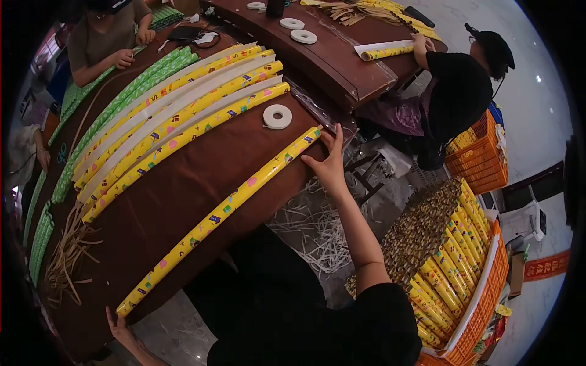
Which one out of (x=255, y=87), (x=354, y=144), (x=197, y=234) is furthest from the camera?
(x=354, y=144)

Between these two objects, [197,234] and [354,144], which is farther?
[354,144]

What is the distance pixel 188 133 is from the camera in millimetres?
371

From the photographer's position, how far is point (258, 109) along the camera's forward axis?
17.38 inches

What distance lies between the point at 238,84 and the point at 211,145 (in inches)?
6.34

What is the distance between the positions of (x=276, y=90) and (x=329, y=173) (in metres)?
0.26

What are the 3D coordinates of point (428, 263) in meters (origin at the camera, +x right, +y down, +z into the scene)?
(0.416, 0.243, 0.423)

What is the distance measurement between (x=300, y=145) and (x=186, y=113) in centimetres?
27.9

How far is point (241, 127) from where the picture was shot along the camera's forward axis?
425mm

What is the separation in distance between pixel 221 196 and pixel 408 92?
8.016 feet

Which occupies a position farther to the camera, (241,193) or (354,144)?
(354,144)

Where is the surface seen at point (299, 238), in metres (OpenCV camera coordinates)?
(0.045, 0.345, 1.139)

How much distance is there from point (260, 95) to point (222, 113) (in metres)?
0.10

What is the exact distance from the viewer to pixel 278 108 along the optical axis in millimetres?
446

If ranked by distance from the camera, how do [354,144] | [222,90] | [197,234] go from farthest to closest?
[354,144], [222,90], [197,234]

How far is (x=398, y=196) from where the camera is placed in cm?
136.1

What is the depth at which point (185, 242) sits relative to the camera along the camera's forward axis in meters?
0.31

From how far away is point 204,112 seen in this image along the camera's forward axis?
38.0cm

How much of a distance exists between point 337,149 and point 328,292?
1036 millimetres

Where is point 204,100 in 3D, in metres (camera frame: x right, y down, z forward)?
(-0.206, -0.196, 0.373)

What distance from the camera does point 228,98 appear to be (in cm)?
39.8

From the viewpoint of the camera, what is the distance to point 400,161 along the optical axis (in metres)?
0.81
